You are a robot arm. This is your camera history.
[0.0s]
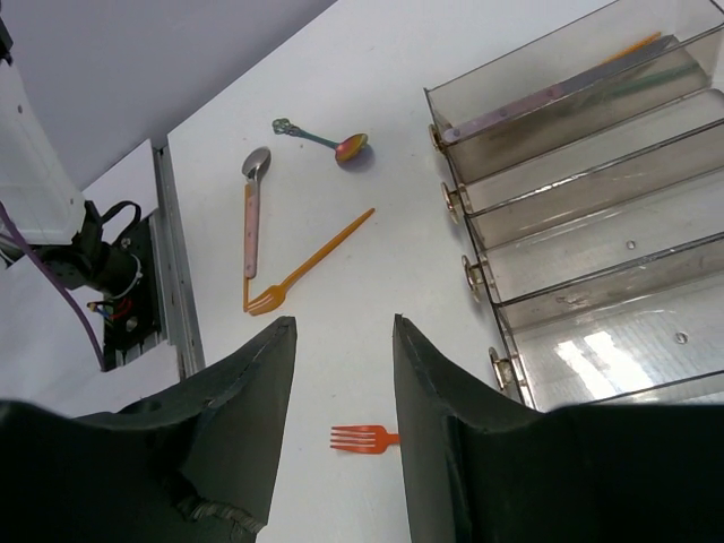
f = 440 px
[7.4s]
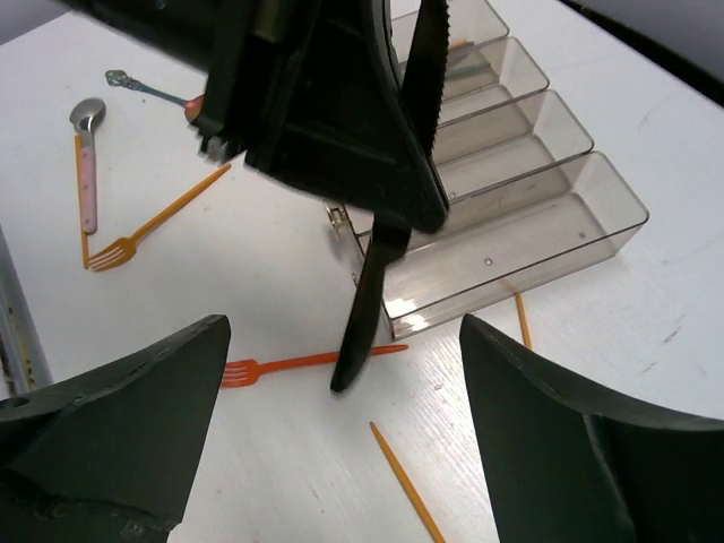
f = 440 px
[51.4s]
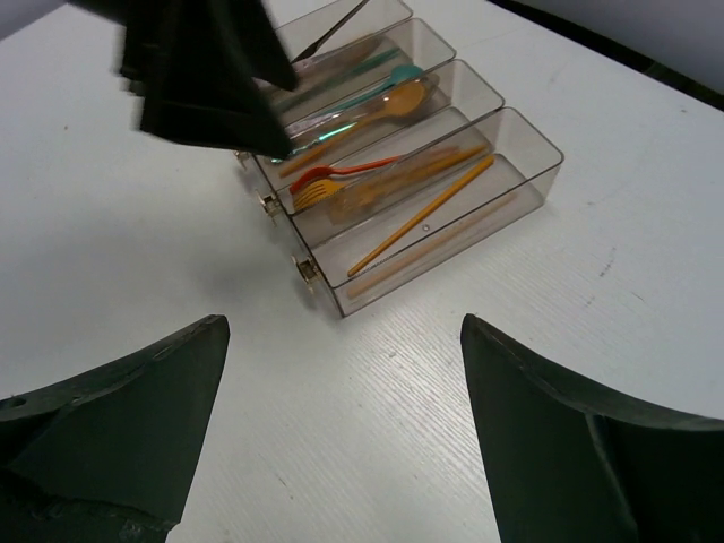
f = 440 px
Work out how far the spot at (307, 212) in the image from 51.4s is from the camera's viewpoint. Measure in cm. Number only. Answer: 37.1
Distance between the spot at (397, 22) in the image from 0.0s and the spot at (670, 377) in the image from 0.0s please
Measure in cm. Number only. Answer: 54.3
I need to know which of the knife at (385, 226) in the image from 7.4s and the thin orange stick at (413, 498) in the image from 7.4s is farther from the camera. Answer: thin orange stick
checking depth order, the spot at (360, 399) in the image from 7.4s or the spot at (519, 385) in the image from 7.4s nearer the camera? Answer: spot at (519, 385) in the image from 7.4s
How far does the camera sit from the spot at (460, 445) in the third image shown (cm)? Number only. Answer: 33.0
